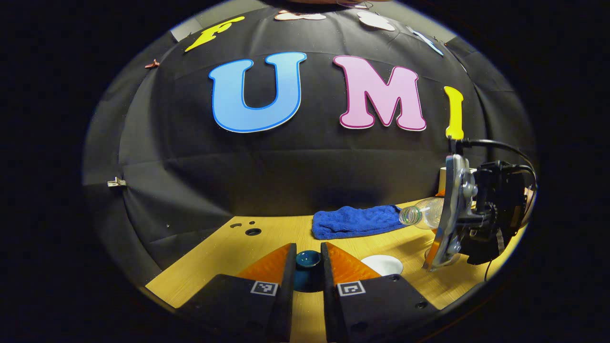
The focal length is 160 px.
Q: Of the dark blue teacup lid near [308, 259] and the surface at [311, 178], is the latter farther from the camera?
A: yes
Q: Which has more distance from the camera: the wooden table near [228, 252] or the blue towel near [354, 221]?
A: I think the blue towel.
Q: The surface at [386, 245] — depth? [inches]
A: Its depth is about 11.8 inches.
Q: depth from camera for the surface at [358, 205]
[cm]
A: Around 52.3 centimetres.
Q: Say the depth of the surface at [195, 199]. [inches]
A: 19.2 inches or so.
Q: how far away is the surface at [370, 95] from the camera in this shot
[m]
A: Somewhere near 0.384 metres.
